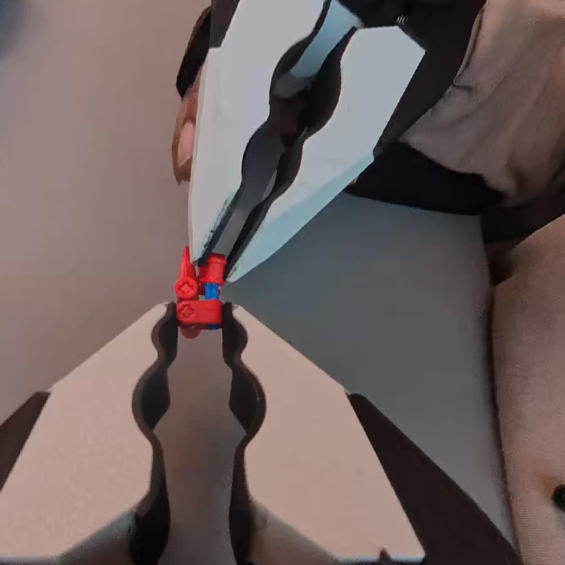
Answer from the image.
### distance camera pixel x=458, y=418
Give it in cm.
23.7 cm from the camera.

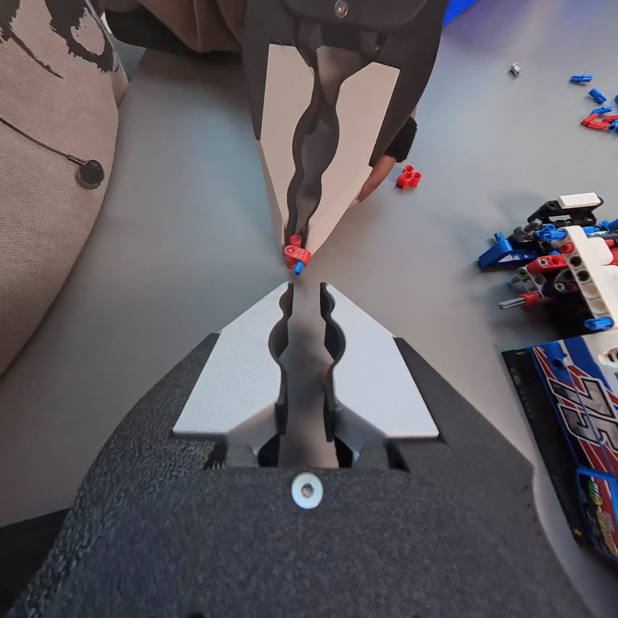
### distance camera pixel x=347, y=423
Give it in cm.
7.1 cm from the camera.

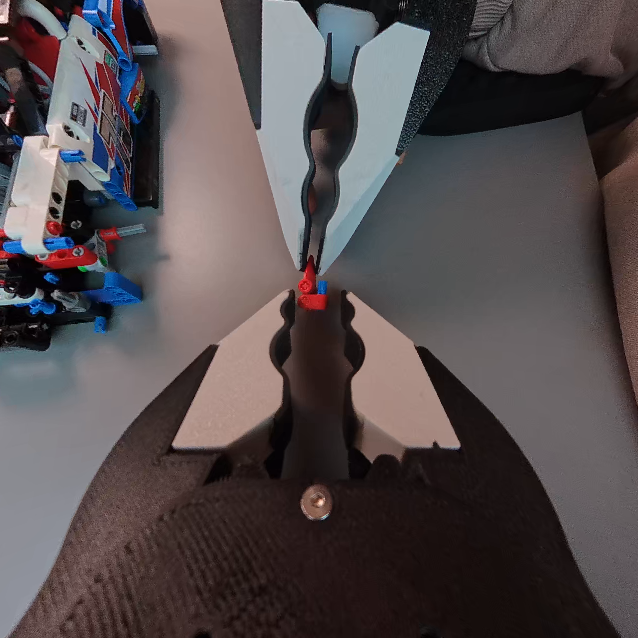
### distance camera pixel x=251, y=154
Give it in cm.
18.9 cm from the camera.

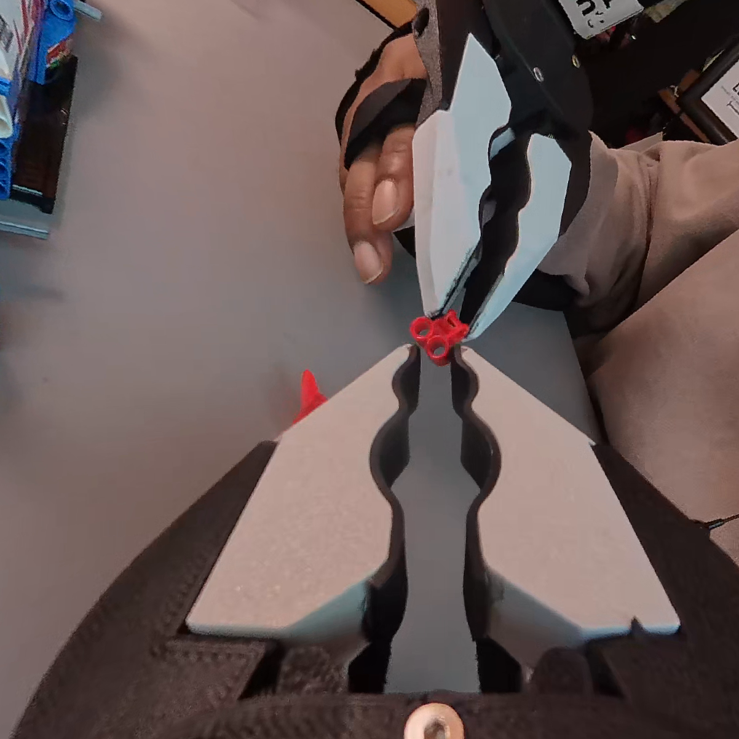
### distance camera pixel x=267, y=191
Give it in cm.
27.4 cm from the camera.

